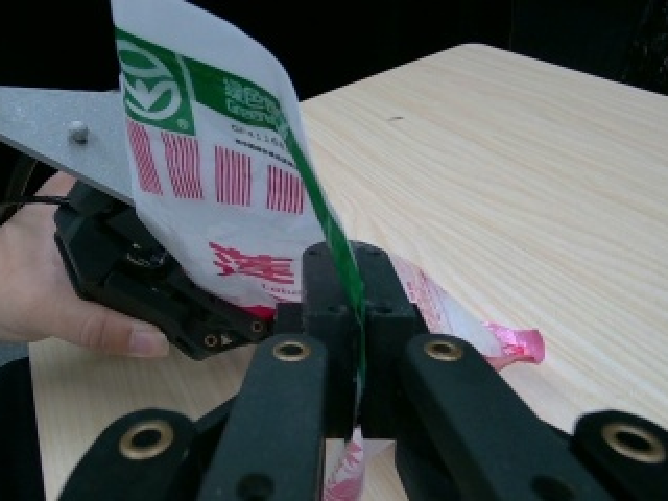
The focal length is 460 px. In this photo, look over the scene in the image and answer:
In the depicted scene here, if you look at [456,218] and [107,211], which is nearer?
[107,211]

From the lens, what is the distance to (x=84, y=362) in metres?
0.278

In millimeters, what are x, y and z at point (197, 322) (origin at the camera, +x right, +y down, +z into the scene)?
(-61, 32, 198)

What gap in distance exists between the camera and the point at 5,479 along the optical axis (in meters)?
0.283

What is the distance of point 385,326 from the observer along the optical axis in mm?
80

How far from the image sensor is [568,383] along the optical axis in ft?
0.807

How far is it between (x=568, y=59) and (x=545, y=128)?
3.830ft

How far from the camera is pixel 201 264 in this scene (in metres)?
0.149

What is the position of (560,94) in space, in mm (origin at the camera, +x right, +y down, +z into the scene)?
(236, -163, 490)

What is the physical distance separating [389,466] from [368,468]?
10mm

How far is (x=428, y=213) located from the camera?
0.360 m

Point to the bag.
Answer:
(218, 176)

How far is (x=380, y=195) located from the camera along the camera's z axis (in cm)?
38.4

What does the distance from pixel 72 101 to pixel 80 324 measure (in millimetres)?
102

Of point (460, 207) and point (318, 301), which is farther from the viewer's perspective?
point (460, 207)

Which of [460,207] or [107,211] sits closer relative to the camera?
[107,211]

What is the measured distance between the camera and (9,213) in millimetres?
209

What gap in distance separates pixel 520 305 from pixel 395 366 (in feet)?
0.761
